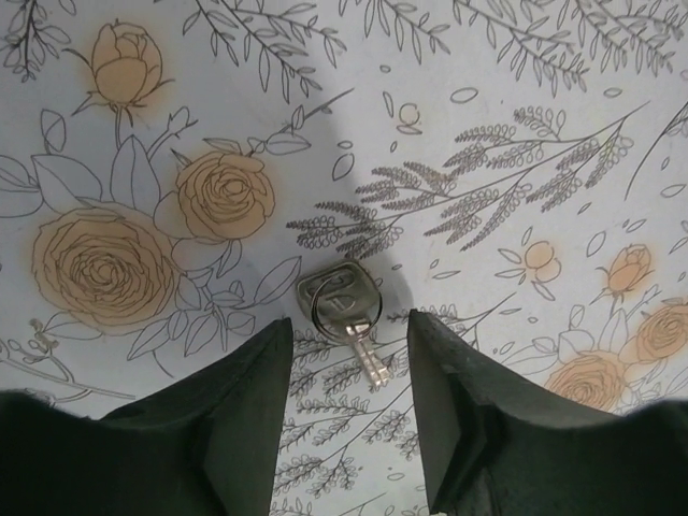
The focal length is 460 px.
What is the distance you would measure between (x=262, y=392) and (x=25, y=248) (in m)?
0.09

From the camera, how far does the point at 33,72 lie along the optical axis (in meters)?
0.11

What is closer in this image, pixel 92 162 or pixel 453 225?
pixel 92 162

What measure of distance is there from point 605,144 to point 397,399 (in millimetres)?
112

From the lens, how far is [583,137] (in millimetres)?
140

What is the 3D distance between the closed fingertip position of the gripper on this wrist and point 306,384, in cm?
3.1

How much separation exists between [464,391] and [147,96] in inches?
4.04

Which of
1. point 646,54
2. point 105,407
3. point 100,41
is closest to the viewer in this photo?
point 100,41

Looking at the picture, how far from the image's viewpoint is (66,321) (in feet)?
0.46

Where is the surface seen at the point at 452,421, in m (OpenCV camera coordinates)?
(0.016, 0.025, 0.069)

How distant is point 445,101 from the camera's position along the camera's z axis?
129mm

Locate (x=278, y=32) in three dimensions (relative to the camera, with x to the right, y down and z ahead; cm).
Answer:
(-1.6, -5.6, 11.6)

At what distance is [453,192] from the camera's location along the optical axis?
0.14m

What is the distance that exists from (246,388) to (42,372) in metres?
0.10

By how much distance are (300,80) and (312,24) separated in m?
0.01

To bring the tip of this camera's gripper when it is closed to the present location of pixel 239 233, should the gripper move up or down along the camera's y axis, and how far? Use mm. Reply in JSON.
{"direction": "up", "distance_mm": 27}

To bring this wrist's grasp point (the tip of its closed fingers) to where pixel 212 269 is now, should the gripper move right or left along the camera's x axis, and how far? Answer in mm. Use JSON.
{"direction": "left", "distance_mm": 41}

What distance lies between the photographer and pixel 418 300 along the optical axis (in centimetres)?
15.5

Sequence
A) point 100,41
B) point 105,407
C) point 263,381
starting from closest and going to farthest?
point 263,381 → point 100,41 → point 105,407

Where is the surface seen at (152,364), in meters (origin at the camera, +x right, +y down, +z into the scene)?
(-0.062, 0.035, 0.150)

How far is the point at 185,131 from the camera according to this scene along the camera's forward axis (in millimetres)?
123

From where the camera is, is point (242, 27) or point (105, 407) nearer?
point (242, 27)

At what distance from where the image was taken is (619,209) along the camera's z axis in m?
0.15

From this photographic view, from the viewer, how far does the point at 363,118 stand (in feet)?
0.42

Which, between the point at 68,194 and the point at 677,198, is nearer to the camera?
the point at 68,194

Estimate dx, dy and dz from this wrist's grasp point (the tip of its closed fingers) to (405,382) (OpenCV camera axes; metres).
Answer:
(0.021, 0.025, 0.020)

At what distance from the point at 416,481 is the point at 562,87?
15.9 centimetres
